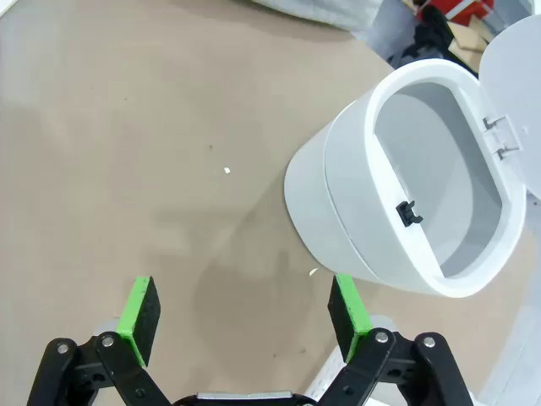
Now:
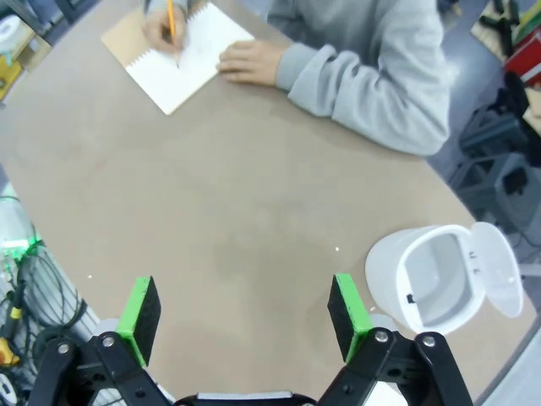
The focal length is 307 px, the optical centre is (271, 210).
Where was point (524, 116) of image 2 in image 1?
[449, 48]
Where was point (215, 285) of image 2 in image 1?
[29, 268]
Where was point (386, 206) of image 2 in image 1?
[305, 92]
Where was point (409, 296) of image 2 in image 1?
[404, 207]
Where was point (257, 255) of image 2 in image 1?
[85, 200]
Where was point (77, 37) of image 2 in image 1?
out of view
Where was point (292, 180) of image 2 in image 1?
[137, 67]
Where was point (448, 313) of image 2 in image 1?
[464, 247]
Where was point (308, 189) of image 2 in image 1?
[166, 76]
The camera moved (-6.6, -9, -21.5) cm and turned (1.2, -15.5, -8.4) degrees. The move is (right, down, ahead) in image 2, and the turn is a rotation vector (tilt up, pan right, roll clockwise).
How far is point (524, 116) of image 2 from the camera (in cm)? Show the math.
Match in image 1: (449, 48)
Lens distortion: too large to triangulate
Depth ≈ 92.2 cm
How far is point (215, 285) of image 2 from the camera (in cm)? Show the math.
Match in image 1: (29, 268)
Lens distortion: too large to triangulate
Depth ≈ 46.8 cm
